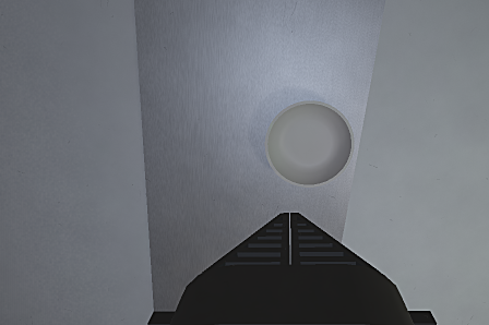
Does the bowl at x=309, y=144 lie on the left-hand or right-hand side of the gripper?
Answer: Right
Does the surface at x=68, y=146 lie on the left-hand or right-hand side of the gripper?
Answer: Left
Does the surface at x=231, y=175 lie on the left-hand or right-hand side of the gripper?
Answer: Left
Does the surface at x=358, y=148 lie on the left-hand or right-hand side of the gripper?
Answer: Right
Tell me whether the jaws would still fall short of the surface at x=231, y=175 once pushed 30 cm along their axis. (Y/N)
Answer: N
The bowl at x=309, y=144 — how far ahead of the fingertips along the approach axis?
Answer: Approx. 21.3 cm
